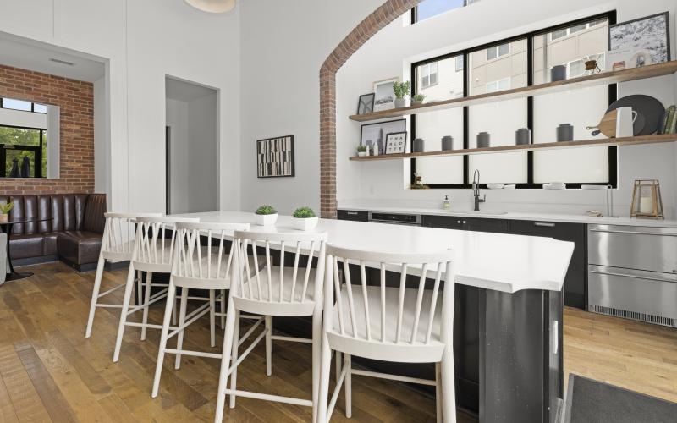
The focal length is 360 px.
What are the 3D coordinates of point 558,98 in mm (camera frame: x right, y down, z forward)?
(2393, -1226, 3932)

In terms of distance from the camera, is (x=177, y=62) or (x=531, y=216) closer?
(x=531, y=216)

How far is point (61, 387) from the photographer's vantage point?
6.31 feet

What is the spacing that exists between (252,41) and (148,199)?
2.91 meters

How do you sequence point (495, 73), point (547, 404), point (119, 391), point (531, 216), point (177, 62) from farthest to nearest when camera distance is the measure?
point (177, 62) → point (495, 73) → point (531, 216) → point (119, 391) → point (547, 404)

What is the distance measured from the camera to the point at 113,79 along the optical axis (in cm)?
462

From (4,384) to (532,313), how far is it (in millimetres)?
2609

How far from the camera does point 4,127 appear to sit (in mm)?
5418

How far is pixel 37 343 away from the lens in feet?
8.05

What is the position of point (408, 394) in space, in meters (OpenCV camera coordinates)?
(0.36, 0.94, 1.85)

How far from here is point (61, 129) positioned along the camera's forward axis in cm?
570

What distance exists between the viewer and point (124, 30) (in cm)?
471

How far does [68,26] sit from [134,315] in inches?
142

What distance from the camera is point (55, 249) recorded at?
199 inches

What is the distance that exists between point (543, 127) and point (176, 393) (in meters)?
4.25

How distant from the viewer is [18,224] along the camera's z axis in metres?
5.08

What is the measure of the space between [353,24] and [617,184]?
3401 millimetres

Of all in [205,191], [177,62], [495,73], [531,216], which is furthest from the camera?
[205,191]

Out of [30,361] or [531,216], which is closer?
[30,361]

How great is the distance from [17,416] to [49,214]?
4.57 m

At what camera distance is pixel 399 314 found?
1139 millimetres

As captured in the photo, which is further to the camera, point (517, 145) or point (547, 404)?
point (517, 145)

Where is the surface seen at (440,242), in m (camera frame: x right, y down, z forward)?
(0.51, 0.16, 1.83)
